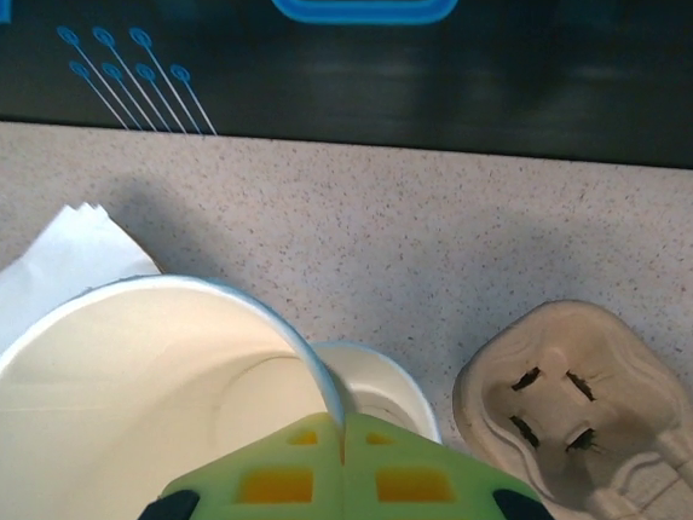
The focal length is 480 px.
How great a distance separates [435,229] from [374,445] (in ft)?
1.177

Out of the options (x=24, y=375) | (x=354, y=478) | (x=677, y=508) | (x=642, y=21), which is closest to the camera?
(x=354, y=478)

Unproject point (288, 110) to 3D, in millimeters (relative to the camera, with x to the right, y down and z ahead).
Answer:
(-55, -140, 445)

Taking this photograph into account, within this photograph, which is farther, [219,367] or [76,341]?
[219,367]

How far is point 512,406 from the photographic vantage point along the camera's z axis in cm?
29.8

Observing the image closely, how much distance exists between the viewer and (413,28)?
33.8cm

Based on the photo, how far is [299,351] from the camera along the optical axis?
89 millimetres

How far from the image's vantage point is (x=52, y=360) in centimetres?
10.7

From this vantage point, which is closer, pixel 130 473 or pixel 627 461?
pixel 130 473

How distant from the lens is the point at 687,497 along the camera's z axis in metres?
0.240

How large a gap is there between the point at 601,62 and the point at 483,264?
0.560 ft

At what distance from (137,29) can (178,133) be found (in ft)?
0.445

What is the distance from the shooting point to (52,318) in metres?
0.100

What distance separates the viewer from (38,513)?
11.0 centimetres

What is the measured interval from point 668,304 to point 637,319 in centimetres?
2.7

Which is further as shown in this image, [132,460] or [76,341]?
[132,460]

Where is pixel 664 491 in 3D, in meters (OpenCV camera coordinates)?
(0.162, 0.118, 0.241)

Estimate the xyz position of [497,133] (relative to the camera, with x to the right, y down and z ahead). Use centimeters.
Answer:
(13.3, -11.1, 41.8)

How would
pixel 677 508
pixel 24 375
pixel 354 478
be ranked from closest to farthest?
pixel 354 478, pixel 24 375, pixel 677 508

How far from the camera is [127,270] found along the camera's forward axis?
16.10 inches

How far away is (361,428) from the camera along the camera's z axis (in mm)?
82

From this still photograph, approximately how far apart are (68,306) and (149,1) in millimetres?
346

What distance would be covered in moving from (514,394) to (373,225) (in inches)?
7.66
